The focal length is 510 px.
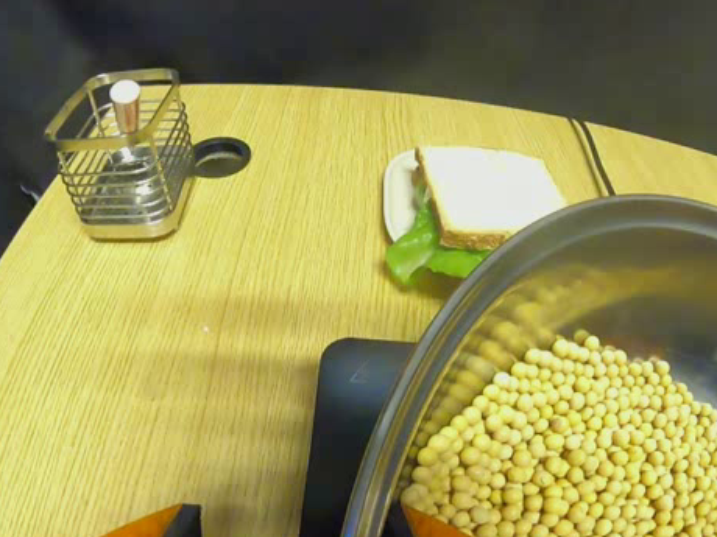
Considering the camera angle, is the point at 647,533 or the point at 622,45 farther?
the point at 622,45

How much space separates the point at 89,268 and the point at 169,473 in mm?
222

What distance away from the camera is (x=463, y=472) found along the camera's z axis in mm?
156

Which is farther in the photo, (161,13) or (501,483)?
(161,13)

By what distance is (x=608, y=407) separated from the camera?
18.1cm

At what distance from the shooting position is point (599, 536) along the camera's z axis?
0.469 ft

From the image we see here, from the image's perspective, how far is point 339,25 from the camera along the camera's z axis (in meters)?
0.502

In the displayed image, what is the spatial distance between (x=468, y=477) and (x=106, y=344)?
295mm

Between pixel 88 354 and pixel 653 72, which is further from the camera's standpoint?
pixel 653 72

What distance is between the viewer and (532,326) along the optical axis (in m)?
0.188

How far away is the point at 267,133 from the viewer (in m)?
0.532

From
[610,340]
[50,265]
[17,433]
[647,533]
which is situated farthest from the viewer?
[50,265]

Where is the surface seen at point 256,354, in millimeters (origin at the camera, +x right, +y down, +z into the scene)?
(-72, 69, 344)

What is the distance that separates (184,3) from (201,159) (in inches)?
8.67

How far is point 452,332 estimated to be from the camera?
0.133 metres

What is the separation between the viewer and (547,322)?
191mm

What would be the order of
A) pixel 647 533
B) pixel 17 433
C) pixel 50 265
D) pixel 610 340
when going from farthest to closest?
pixel 50 265
pixel 17 433
pixel 610 340
pixel 647 533

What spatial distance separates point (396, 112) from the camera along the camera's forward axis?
22.38 inches

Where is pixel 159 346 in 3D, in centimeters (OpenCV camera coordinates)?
(-14.6, 6.5, 34.3)

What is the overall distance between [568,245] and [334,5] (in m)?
0.455

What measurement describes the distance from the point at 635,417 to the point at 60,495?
0.332m

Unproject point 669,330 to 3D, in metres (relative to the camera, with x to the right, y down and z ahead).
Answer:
(0.149, 0.029, 0.202)

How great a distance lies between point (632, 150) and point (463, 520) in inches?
23.76
